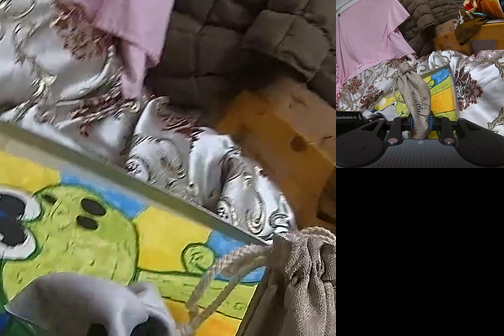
Quick one: depth of the shallow tray located at (112, 169), in m? A rough figure will do. Answer: I'd estimate 0.36 m.
Where along the depth axis is pixel (53, 316), counting from the camera, in m? A rough figure will do. Answer: Somewhere near 0.14 m.
Which is at less depth: the small grey cloth located at (91, 303) or the brown quilted jacket located at (279, 5)? Answer: The small grey cloth is closer to the camera.
the camera and pixel (63, 250) less than 0.4 m apart? Reply YES or NO. Answer: YES.
Find the depth of pixel (169, 298). Give it in m. A rough figure will do. Answer: 0.28 m or so.
